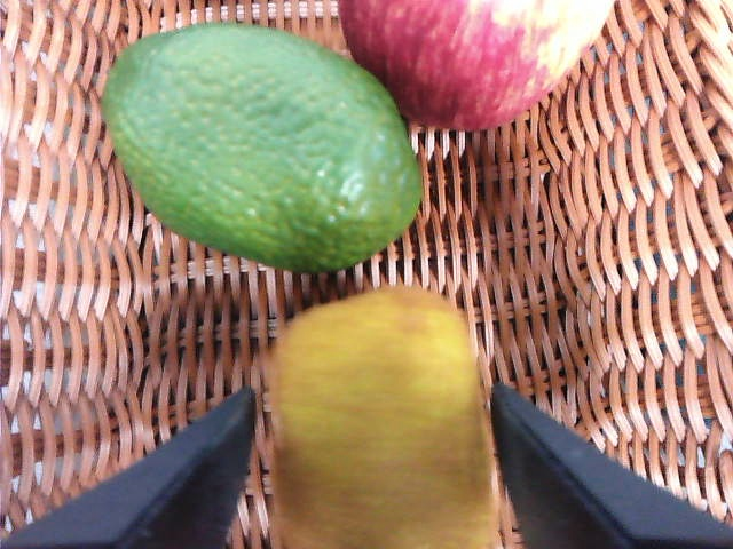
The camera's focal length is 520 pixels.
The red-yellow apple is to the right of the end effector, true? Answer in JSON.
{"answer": true}

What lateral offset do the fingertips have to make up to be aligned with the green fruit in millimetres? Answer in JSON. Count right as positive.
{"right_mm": -27}

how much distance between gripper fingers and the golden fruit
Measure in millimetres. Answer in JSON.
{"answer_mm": 14}

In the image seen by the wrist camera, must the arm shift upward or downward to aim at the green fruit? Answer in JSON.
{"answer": "up"}

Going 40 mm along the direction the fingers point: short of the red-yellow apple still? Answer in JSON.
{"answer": false}

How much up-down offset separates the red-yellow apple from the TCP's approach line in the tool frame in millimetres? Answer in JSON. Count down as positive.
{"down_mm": -77}

